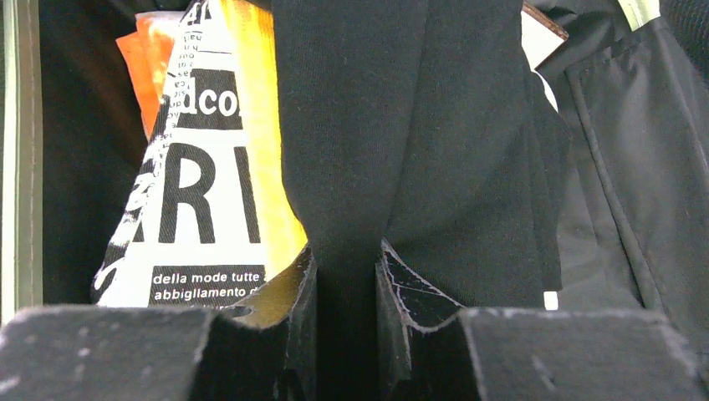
* **the black garment at (424,133) left or right of hand:** right
